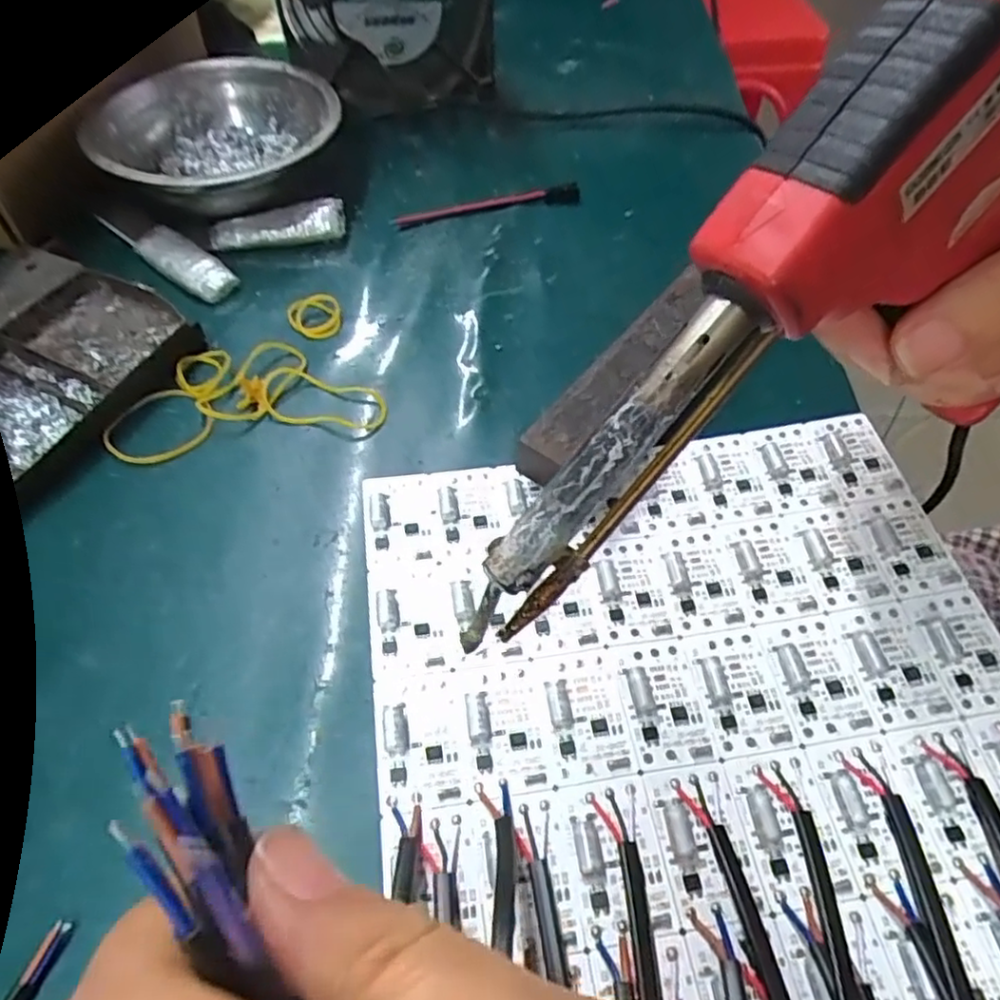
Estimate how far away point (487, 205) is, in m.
0.357
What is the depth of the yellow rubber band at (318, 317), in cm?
31.0
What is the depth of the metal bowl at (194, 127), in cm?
36.2
